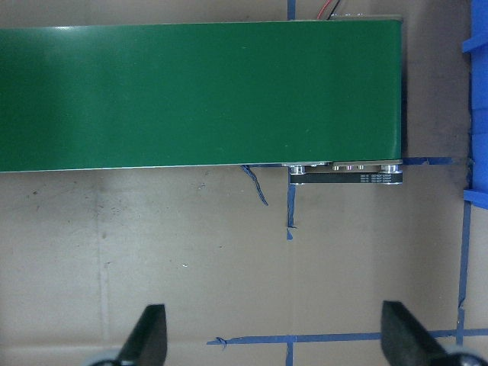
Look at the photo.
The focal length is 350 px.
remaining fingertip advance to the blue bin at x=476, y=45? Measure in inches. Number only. 11.2
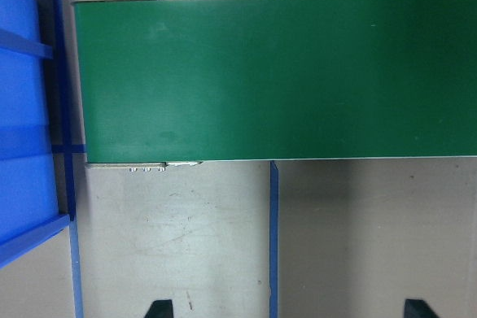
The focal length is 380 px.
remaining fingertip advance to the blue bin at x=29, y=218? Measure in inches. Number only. 8.8
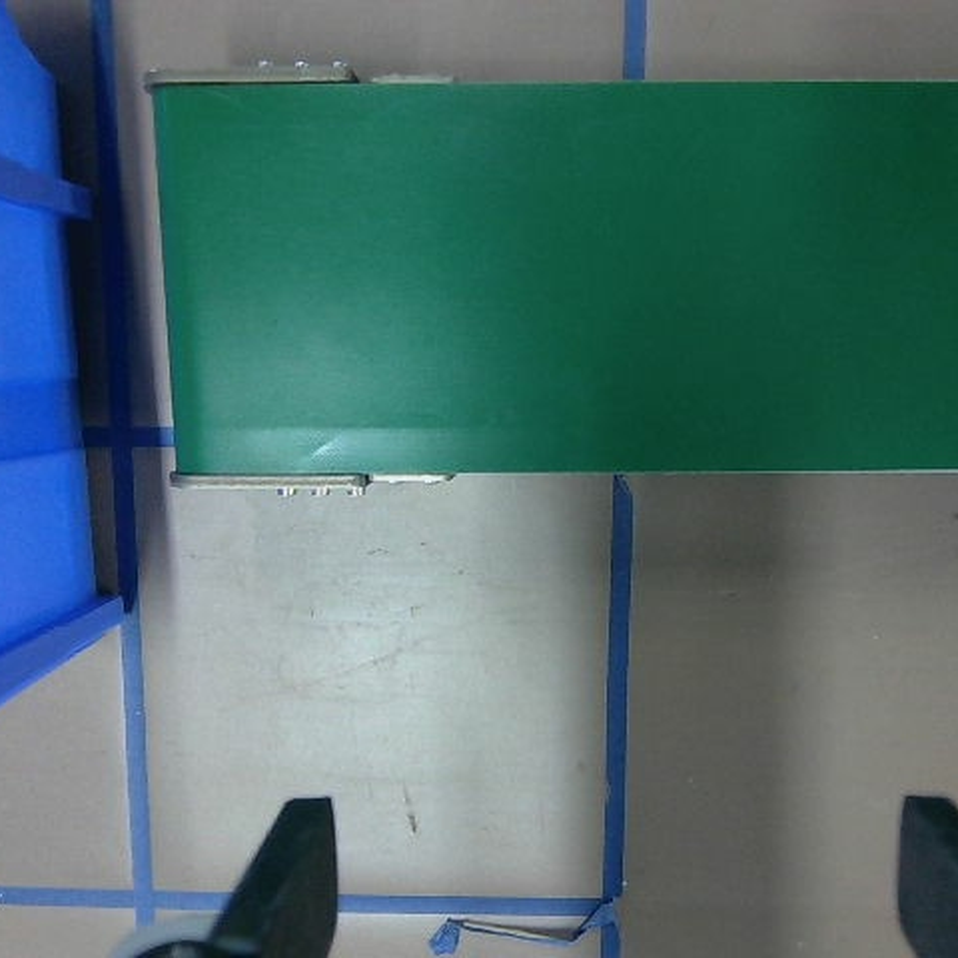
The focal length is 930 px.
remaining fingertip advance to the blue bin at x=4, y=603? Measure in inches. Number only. 8.1
